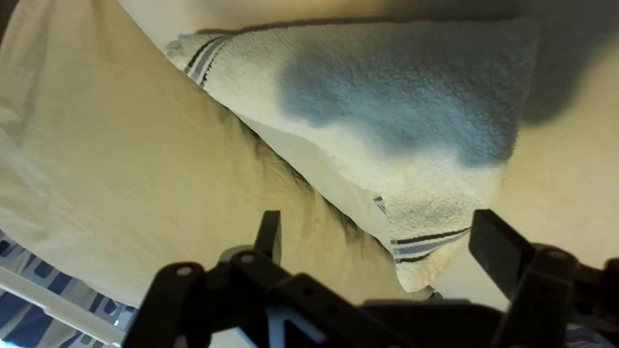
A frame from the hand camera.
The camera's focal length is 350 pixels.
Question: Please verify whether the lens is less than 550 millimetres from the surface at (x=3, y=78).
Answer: yes

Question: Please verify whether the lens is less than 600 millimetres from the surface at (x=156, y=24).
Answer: yes

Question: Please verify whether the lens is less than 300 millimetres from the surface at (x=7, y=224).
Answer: no

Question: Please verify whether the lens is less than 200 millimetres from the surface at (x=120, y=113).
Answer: no

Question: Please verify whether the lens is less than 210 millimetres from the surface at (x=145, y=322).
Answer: yes

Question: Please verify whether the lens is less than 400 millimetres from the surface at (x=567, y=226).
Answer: yes

